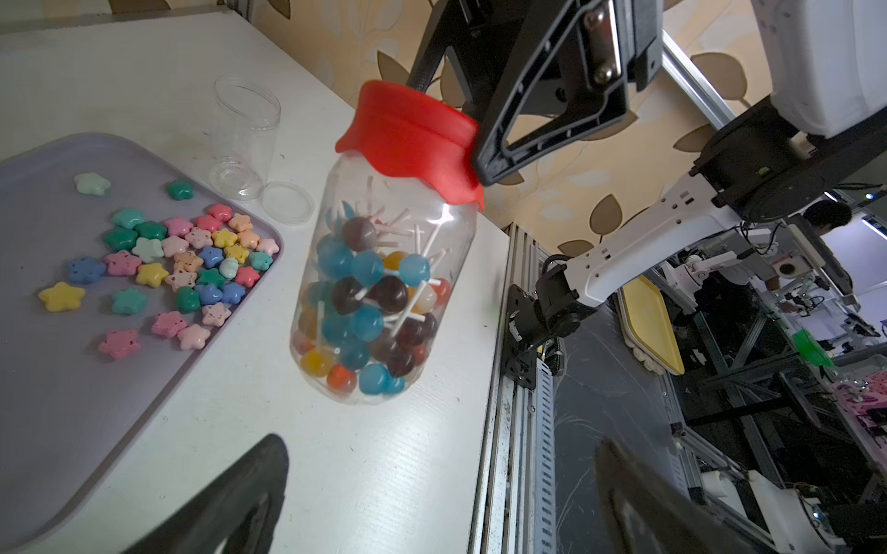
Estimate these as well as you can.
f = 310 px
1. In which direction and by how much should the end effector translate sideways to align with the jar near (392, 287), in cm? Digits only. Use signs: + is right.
-2.2
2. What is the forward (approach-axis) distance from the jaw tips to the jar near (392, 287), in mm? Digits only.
59
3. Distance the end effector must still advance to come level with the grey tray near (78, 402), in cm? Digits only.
10.5
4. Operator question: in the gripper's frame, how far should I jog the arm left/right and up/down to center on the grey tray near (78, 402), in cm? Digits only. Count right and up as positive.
(-27.4, -9.7)
